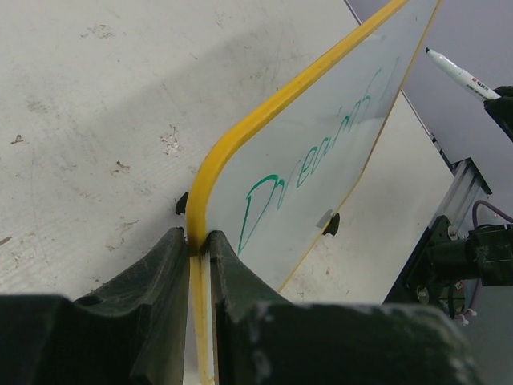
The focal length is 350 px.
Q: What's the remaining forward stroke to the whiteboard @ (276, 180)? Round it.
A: Roughly 4 cm.
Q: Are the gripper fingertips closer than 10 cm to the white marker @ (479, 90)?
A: nope
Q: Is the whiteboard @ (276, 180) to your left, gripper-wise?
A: nope
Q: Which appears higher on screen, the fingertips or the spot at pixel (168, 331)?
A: The fingertips.
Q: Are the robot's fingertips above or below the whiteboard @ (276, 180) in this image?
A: Below.
